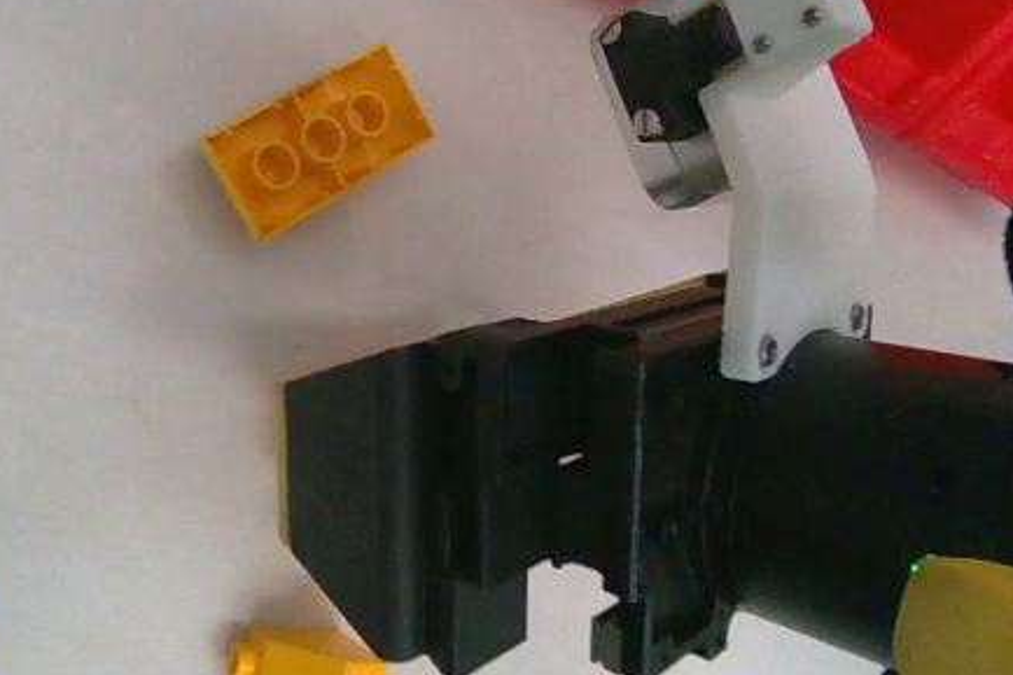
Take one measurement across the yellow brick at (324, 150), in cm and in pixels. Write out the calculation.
Physical size ≈ 3.0 cm
Opposite edges: (292, 91), (346, 189)
Size in the image = √((346 − 292)² + (189 − 91)²) = 112 px
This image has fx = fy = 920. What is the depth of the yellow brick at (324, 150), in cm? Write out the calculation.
Distance = focal length × physical size ÷ size in the image = 920 × 3.0 ÷ 112 = 24.6 cm
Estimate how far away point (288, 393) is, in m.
0.183
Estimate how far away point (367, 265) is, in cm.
28.0
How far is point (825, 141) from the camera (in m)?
0.174
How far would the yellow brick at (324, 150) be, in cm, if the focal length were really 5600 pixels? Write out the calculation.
Distance = focal length × physical size ÷ size in the image = 5600 × 3.0 ÷ 112 = 150.0 cm
